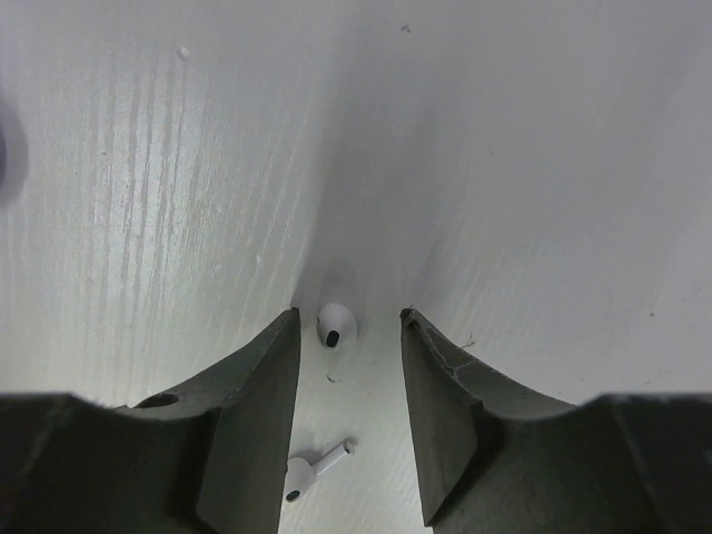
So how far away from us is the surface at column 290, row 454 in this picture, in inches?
roughly 7 in
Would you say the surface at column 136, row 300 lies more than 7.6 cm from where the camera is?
yes
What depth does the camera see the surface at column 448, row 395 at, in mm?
roughly 77 mm
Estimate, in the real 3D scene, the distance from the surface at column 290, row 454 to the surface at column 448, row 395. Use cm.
roughly 12 cm
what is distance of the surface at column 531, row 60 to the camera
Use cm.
roughly 12 cm
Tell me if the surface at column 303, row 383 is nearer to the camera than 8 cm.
no
